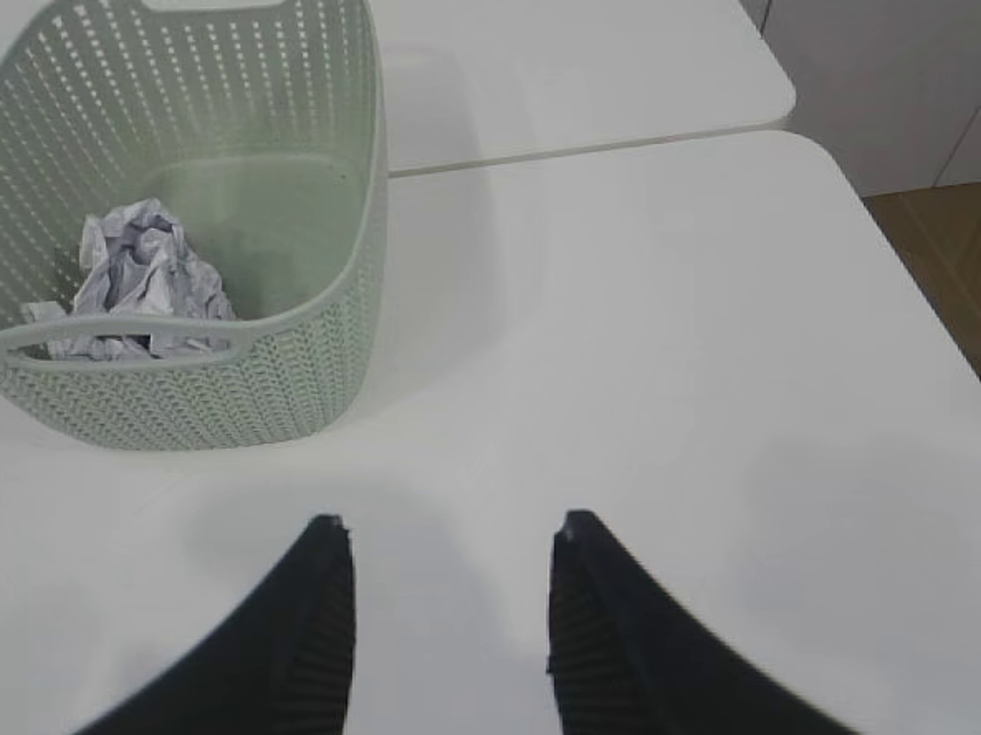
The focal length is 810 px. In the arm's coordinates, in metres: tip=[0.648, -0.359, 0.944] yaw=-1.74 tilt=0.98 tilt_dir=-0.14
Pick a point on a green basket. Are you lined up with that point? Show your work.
Green basket: at (253, 389)
Spot straight below the gripper: (463, 717)
Offset right in the picture ~ -0.068 m
Offset up in the picture ~ 0.097 m
Picture right, in the arm's axes = (cos(yaw), sin(yaw)) = (cos(-1.74), sin(-1.74)) = (-0.168, -0.986)
Picture up, in the arm's axes = (-sin(yaw), cos(yaw)) = (0.986, -0.168)
Move = offset right * picture right + offset up * picture up = -0.068 * (-0.168, -0.986) + 0.097 * (0.986, -0.168) = (0.107, 0.051) m
Target = tip + move = (0.648, -0.359) + (0.107, 0.051) = (0.755, -0.308) m
Length of the move = sqrt(0.107**2 + 0.051**2) = 0.119 m
Lined up (within 0.02 m)? 0.119 >= 0.02, so no
